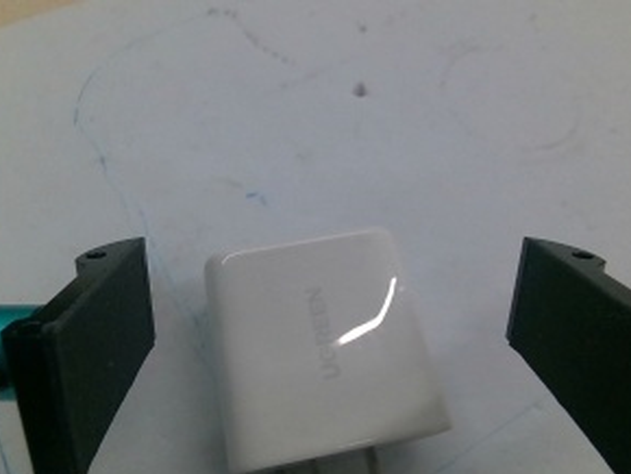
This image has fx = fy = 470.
1. What depth does the camera see the white USB charger at (323, 348) at?
A) 10.2 cm
B) 36.9 cm
C) 19.4 cm
A
2. To grasp the white USB charger at (323, 348), what opening width is needed?
A) 4.4 cm
B) 2.4 cm
A
